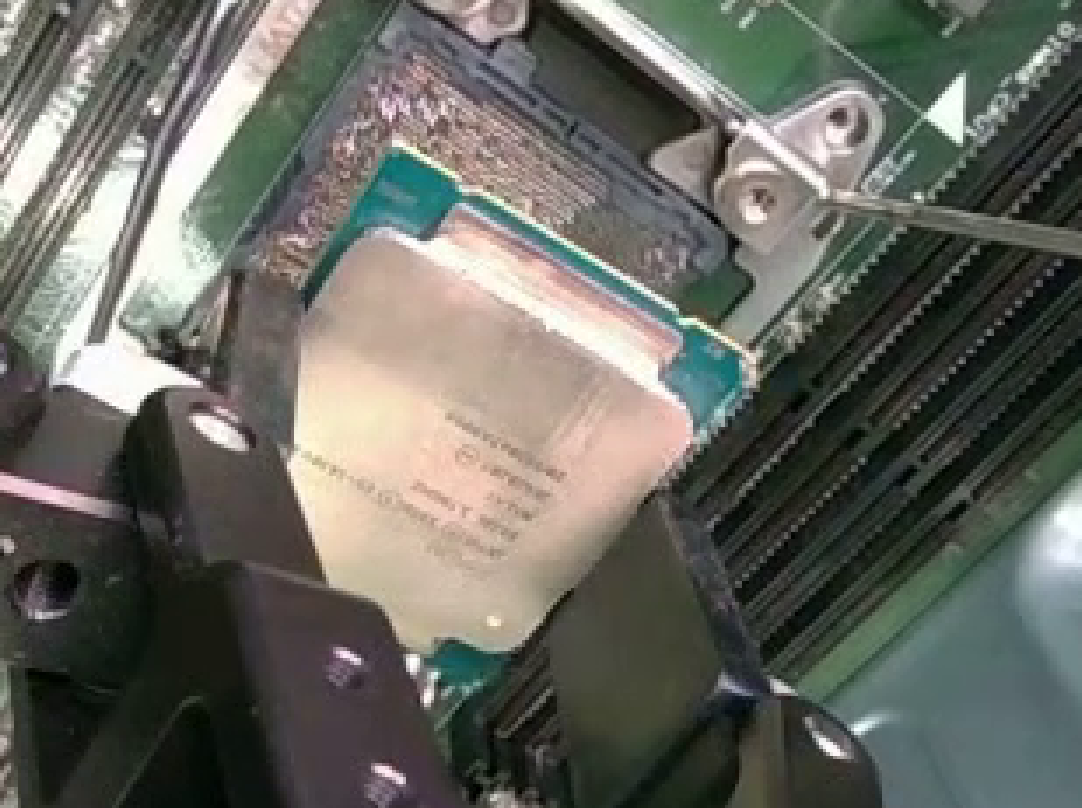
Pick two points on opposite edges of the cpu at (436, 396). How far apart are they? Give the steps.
Physical span ≈ 4.2 cm
Edges: (306, 305), (618, 525)
Span in the image = √((618 − 306)² + (525 − 305)²) = 382 px
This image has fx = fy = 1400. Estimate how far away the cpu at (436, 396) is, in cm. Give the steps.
Depth = focal length × physical span / span in the image = 1400 × 4.2 / 382 = 15.4 cm
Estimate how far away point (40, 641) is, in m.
0.106
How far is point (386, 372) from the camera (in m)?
0.143
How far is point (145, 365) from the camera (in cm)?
12.4
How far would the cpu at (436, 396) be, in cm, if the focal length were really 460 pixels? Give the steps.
Depth = focal length × physical span / span in the image = 460 × 4.2 / 382 = 5.1 cm
